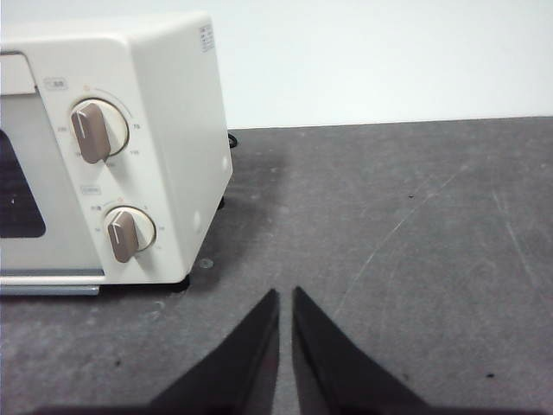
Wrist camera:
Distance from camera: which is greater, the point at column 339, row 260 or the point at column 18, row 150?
The point at column 339, row 260
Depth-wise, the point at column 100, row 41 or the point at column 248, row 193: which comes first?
The point at column 100, row 41
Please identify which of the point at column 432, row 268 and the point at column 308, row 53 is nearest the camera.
The point at column 432, row 268
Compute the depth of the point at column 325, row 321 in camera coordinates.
3.8 inches
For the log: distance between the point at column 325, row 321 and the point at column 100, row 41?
8.1 inches
